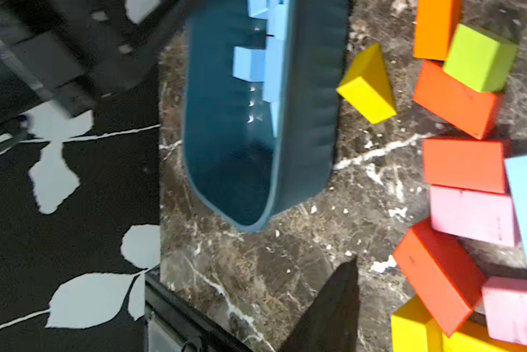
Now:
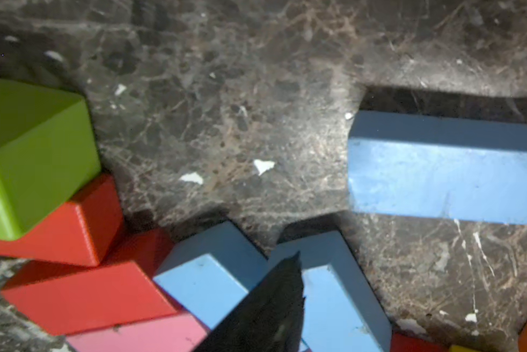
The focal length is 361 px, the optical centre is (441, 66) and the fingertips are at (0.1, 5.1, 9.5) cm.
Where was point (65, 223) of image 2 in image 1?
[486, 103]
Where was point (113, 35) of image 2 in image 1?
out of view
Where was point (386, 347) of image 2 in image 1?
out of view
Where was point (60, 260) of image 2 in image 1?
[464, 129]
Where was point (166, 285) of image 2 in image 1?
[509, 168]
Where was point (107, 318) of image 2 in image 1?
[460, 182]
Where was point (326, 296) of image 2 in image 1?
out of view
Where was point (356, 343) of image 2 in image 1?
out of view
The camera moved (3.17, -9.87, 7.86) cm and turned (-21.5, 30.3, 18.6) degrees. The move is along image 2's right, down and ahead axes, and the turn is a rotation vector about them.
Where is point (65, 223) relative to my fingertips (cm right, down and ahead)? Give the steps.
Match in image 1: (486, 103)
Lens distortion: small
Corrected for the turn = (486, 103) rotated by (21.5, -30.3, -18.6) degrees = (272, -22)
Parallax in y = -22 - 223 = -245 px
Pixels from centre = -22 - 66 = -88 px
Depth = (focal length * move down - pixels from centre * move ahead) / parallax = (361 * (-9.87) - (-88) * 7.86) / (-245) = (-3563.07 - (-691.68)) / (-245) = -2871.39 / (-245) = 11.7 cm
Right of the camera ≈ -12.3 cm
Down from the camera ≈ 4.8 cm
From the fingertips = (right, down, depth) - fingertips = (-12.3, 4.8, 11.7) - (0.1, 5.1, 9.5) = (-12.4, -0.3, 2.2) cm
Between the fingers? no
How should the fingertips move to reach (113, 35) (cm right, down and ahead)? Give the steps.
Match in image 1: out of view, so can't triangulate
Depth ≈ 11.1 cm
Right of the camera = (x - centre x) * depth / focal length = (113 - 441) * 11.1 / 361 = -10.1 cm
Down from the camera = (y - centre y) * depth / focal length = (35 - 66) * 11.1 / 361 = -1.0 cm
From the fingertips = (right, down, depth) - fingertips = (-10.1, -1.0, 11.1) - (0.1, 5.1, 9.5) = (-10.2, -6.1, 1.6) cm
Between the fingers? no
